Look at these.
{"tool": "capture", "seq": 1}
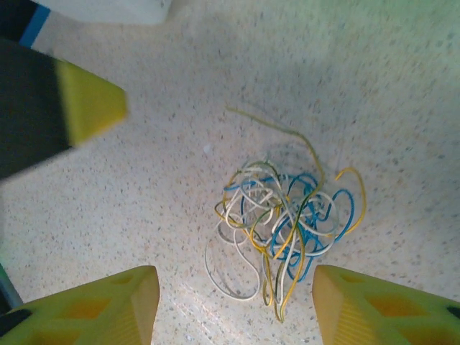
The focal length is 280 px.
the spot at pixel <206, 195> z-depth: 27 centimeters
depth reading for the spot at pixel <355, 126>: 23 centimeters
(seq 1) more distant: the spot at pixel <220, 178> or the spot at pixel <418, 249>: the spot at pixel <220, 178>
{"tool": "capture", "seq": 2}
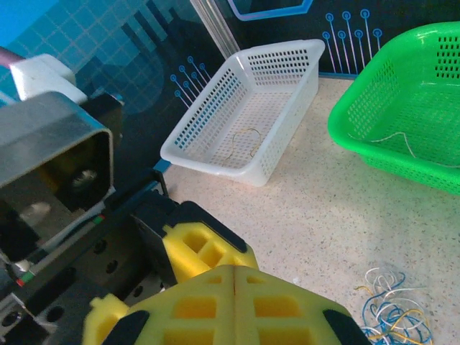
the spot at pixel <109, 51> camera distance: 64 centimeters
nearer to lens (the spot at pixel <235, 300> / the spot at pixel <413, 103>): the spot at pixel <235, 300>
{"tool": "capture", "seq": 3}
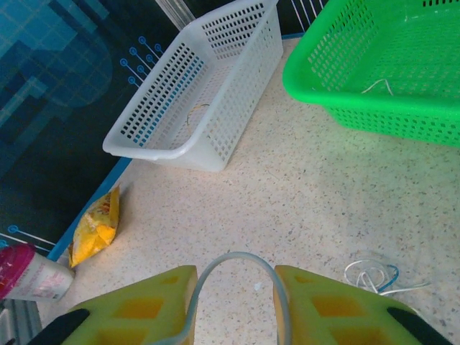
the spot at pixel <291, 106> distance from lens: 44 centimeters
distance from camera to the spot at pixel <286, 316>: 7 centimeters
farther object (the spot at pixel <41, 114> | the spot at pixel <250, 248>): the spot at pixel <41, 114>
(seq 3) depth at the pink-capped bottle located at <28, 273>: 46 centimeters
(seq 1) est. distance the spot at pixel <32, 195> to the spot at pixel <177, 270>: 27 centimeters
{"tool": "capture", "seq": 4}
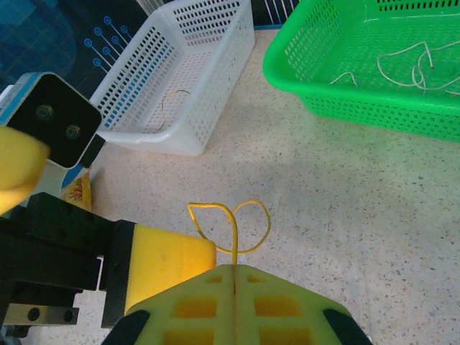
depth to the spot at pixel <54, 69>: 60 centimeters
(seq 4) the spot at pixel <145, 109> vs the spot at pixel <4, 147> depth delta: 53 centimeters
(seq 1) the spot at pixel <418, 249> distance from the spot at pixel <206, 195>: 17 centimeters
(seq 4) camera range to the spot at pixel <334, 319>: 6 centimeters
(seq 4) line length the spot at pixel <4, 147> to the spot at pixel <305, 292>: 8 centimeters
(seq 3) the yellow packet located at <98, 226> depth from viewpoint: 49 centimeters
